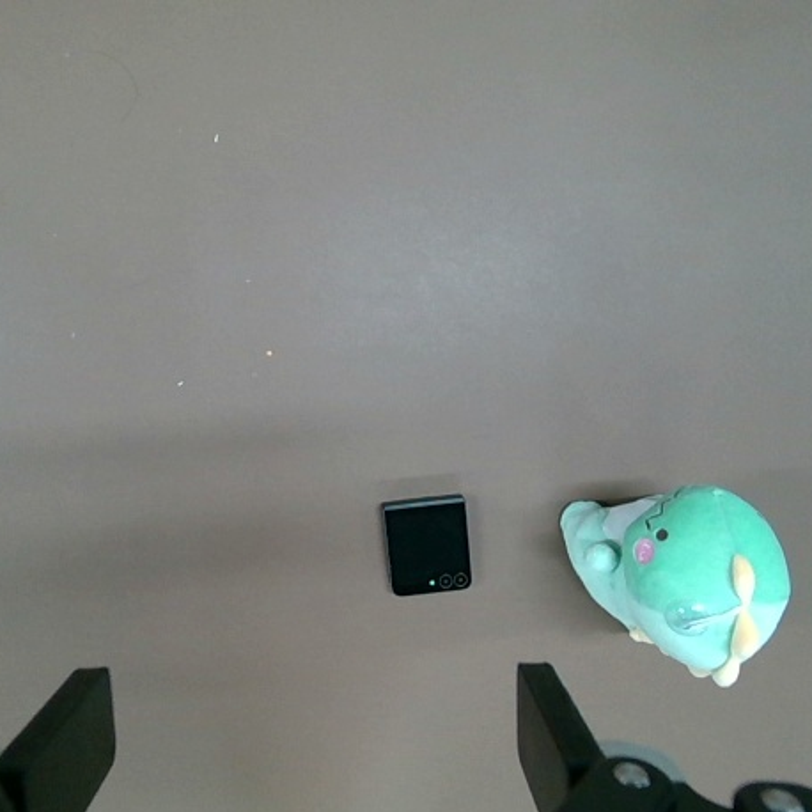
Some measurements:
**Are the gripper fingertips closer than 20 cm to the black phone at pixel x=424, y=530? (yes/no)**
no

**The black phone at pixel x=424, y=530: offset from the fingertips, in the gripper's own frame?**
7.0 cm to the right, 7.9 cm down, 42.4 cm forward

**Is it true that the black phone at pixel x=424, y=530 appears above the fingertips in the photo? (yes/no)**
yes

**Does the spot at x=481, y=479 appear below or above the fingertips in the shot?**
above

